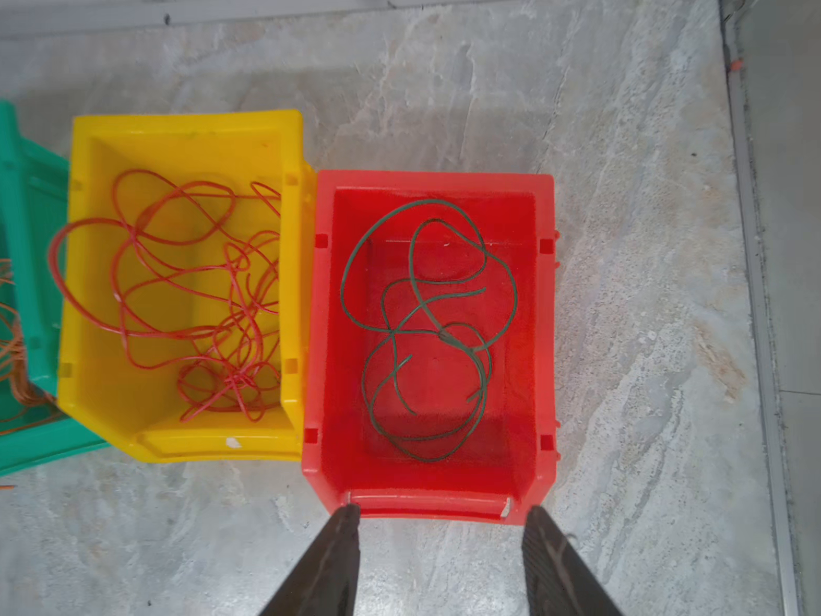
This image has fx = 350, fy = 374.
Prompt: What's the lateral misalignment of the red bin near [428, 505] relative to the jaws?
Response: The off-center distance of the red bin near [428, 505] from the gripper centerline is 0.6 cm left.

Prompt: What's the lateral misalignment of the yellow bin near [184, 445] relative to the jaws?
Response: The off-center distance of the yellow bin near [184, 445] from the gripper centerline is 15.5 cm left.

Prompt: Moving forward 20 cm along where it's aimed, does the hand stay short of the yellow bin near [184, 445]? Answer yes or no.
Response: no

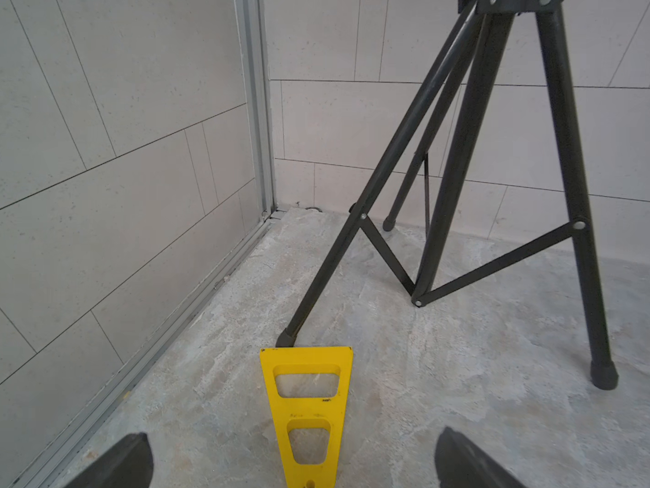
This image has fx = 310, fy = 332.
Prompt: What's the lateral misalignment of the flat yellow wedge-shaped plate near [307, 424] relative to the jaws?
Response: The off-center distance of the flat yellow wedge-shaped plate near [307, 424] from the gripper centerline is 1.0 cm right.

Prompt: Moving forward 30 cm along where it's aimed, does the hand stay short of the flat yellow wedge-shaped plate near [307, 424]? Answer yes or no.
Response: no

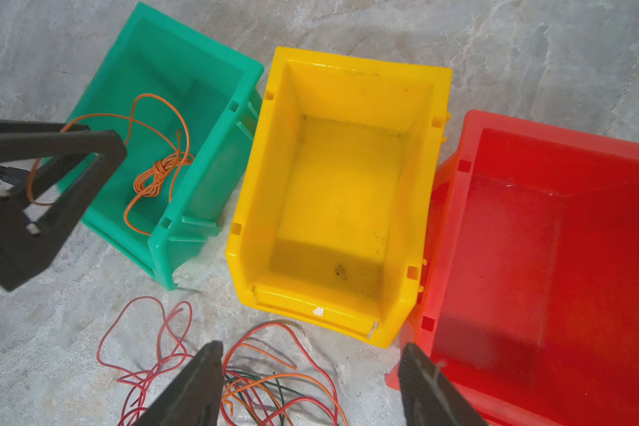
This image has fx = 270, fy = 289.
Prompt: What's the lateral misalignment of the red bin near [558, 155] relative to the jaws?
Response: The off-center distance of the red bin near [558, 155] from the gripper centerline is 15.7 cm right.

Prompt: Moving forward 5 cm along where it's aimed, does the hand stay short of the red bin near [558, 155]? Answer yes or no.
Response: yes

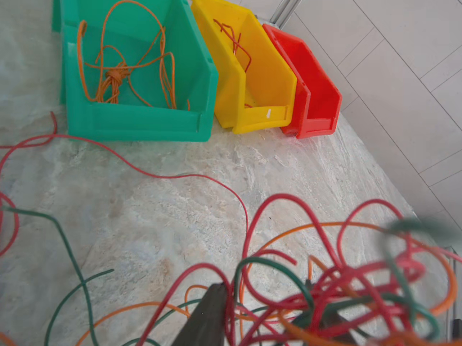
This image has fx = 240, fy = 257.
Prompt: What's the lateral misalignment of the green bin near [139, 123] relative to the jaws?
Response: The off-center distance of the green bin near [139, 123] from the gripper centerline is 10.9 cm left.

Prompt: Moving forward 23 cm along where it's aimed, does the hand stay short of the green bin near [139, 123]? Answer yes or no.
Response: no

